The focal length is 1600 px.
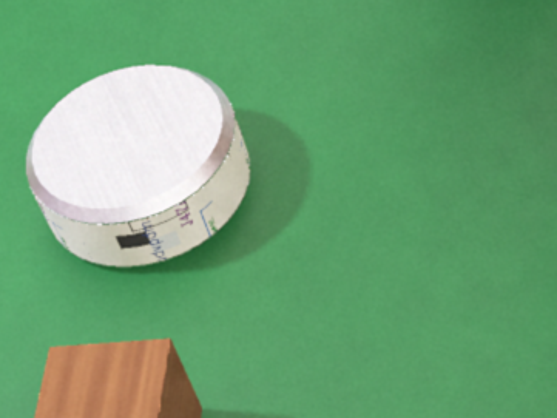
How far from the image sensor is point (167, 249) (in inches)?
24.67

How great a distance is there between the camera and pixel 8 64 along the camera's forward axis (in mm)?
736

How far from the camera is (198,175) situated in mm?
616

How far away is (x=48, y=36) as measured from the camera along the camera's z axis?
74.3 centimetres

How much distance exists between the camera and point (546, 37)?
0.673m

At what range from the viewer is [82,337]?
0.620 metres

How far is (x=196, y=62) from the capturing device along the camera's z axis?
710 mm
